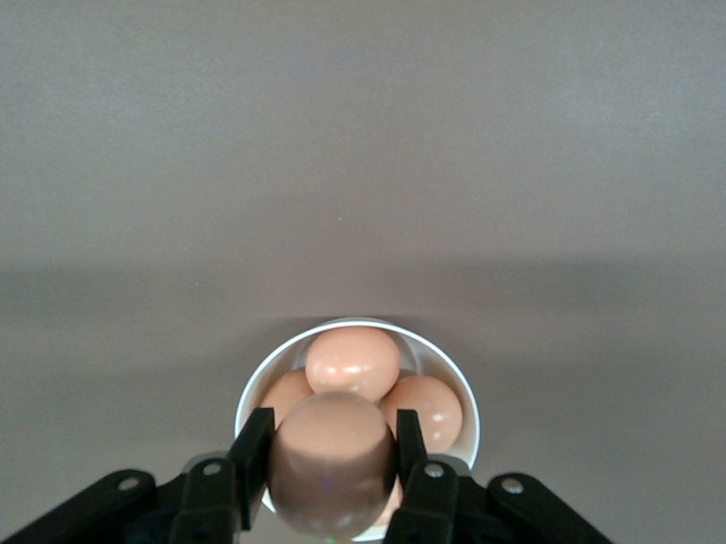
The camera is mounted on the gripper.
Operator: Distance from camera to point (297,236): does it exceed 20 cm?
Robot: yes
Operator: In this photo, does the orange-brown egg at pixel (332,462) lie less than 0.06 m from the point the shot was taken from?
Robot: no
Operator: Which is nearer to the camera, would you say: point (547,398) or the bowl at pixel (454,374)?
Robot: the bowl at pixel (454,374)
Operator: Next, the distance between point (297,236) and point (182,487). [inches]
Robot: 6 in
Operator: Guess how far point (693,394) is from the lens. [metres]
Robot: 0.26 m
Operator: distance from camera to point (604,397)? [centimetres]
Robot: 26 cm
